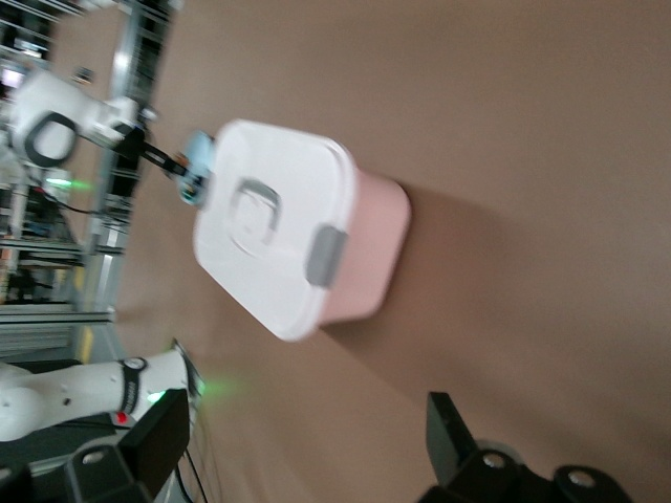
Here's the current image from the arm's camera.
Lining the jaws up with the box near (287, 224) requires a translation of 1.8 inches left and 2.2 inches up.
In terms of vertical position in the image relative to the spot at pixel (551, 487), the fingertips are further up.
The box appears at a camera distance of 18.7 inches.
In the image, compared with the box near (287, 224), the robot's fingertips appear lower.
